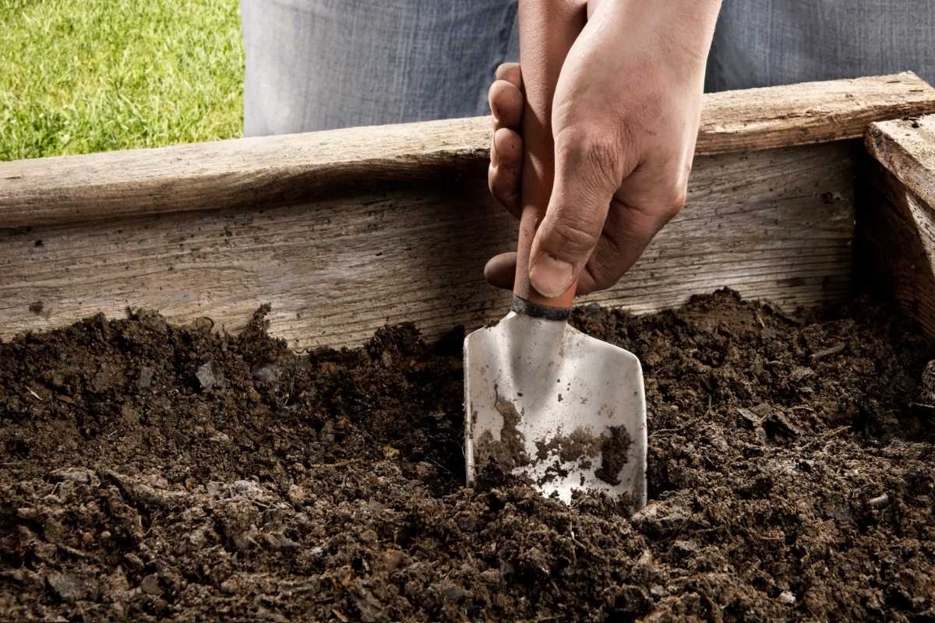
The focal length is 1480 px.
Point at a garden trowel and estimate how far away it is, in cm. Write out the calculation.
Position in the image: (543, 357)
Endpoints: (543, 3), (566, 500)
Size in pixels = sqrt((566 - 543)**2 + (500 - 3)**2) = 498 px
Real size ~ 21.5 cm
Depth = focal length * real size / size in pixels = 1480 * 21.5 / 498 = 63.9 cm
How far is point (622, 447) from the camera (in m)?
0.633
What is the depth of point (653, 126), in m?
0.604
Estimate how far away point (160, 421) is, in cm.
64.0
